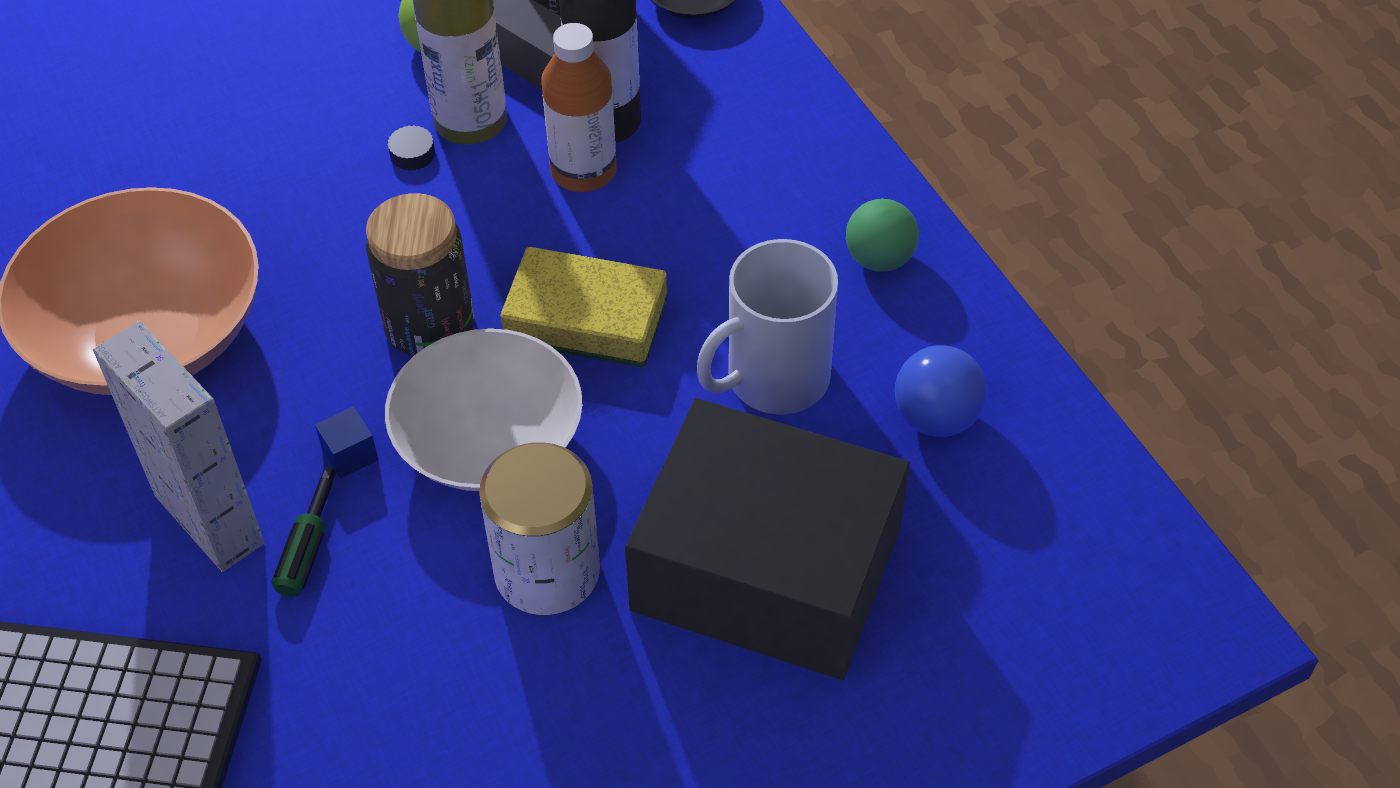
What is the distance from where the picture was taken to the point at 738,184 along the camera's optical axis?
155.8 cm

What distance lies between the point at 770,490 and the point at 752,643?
10.6 cm

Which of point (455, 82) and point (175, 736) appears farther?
point (455, 82)

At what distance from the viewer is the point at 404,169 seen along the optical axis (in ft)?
5.149

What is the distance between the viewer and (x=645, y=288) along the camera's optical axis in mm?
1449

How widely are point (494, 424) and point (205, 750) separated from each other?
31.9 cm

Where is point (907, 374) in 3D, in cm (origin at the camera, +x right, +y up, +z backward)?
(14.9, 1.4, -137.1)

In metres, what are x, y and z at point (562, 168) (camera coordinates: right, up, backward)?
(-0.111, 0.182, -1.538)

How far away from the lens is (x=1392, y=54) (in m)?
2.890

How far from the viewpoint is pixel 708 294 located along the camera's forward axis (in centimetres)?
148.8

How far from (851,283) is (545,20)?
0.356m

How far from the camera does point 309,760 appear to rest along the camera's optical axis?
1.253 metres

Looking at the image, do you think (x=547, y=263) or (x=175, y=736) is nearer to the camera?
(x=175, y=736)

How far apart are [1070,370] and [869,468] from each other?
0.237 meters

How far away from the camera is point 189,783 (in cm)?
122.5

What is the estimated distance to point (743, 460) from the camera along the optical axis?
129.0cm
